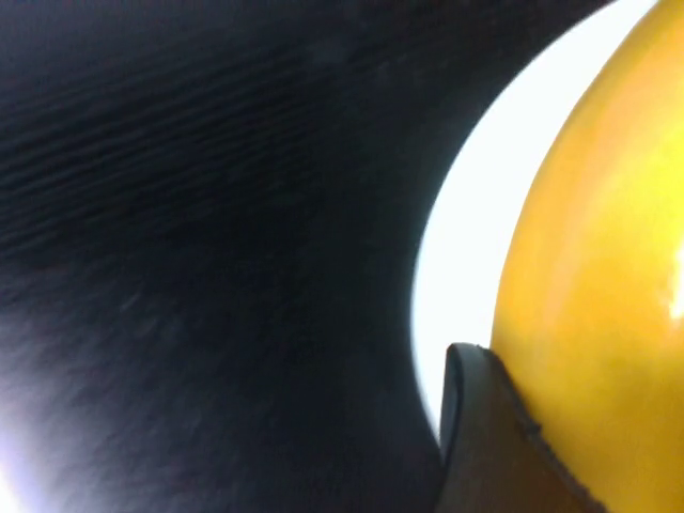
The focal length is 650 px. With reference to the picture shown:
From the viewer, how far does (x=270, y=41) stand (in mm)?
193

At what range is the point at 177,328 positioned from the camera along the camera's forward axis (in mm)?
210

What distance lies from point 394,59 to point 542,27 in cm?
4.3

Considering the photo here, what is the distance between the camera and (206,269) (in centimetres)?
20.6

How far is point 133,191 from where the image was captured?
202 millimetres

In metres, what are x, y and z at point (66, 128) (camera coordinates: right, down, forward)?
(-0.083, -0.043, 0.199)

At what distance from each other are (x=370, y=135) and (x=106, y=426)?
12.8cm

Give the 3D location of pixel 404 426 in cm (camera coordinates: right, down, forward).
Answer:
(2.2, 5.2, 21.4)

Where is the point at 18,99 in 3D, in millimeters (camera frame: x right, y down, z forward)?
(-96, -52, 197)

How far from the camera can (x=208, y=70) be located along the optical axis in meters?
0.20

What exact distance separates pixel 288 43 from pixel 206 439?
12.9 cm

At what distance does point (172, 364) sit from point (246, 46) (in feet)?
0.34

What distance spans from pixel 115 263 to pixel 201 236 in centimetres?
2.9

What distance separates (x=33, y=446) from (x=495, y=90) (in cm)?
18.7

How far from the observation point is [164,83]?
19.5 cm

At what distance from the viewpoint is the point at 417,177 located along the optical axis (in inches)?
7.75

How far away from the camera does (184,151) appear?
0.654 ft

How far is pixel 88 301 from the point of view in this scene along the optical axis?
0.686 ft
